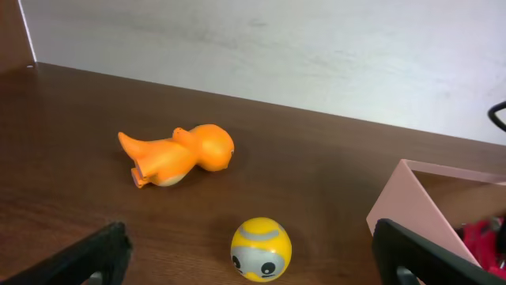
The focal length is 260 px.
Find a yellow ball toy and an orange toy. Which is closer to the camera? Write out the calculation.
Yellow ball toy: pixel (261, 248), depth ≈ 22.5 cm
Orange toy: pixel (166, 157), depth ≈ 30.6 cm
Comparison: 22.5 < 30.6
Closer: yellow ball toy
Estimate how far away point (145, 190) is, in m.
0.326
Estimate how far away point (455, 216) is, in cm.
32.0
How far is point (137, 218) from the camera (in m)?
0.288
